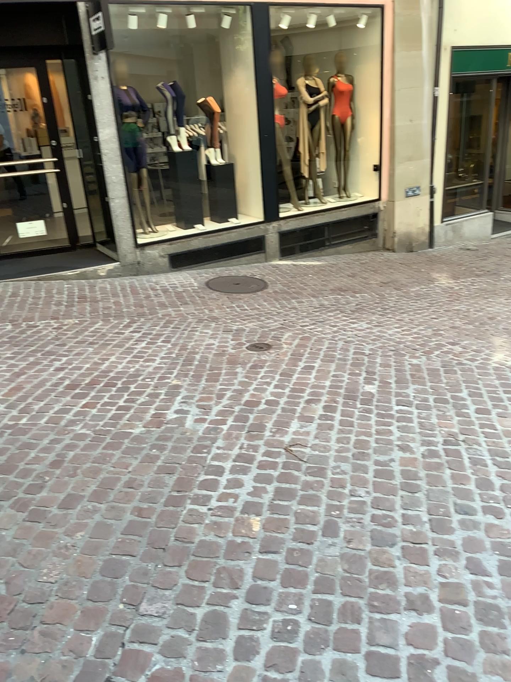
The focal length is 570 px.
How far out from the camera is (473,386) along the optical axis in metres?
3.46

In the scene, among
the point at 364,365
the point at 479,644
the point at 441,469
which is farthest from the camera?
the point at 364,365

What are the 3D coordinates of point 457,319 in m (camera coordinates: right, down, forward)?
(1.73, -0.17, 4.87)

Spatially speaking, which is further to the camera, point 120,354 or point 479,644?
point 120,354

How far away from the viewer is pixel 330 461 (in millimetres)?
2625

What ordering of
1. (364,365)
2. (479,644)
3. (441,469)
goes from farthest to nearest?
1. (364,365)
2. (441,469)
3. (479,644)

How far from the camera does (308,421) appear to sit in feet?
9.90

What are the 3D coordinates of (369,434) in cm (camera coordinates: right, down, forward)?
(57, 48, 287)

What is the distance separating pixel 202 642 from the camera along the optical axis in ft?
5.67

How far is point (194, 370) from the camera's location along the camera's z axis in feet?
12.3

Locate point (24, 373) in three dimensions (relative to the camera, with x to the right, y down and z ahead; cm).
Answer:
(-153, 22, 373)

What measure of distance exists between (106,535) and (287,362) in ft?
6.48

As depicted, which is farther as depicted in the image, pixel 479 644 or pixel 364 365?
pixel 364 365

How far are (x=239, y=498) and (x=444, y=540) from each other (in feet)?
2.68

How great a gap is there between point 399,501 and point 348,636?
72 centimetres

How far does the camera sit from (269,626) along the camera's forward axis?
1.76 meters

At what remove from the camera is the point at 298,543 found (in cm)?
209

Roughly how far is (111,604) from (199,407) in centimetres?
141

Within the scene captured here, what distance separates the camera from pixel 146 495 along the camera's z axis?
2.39 metres

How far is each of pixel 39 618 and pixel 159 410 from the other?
1411 mm

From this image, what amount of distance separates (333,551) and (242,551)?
33 centimetres

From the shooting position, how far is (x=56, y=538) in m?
2.15
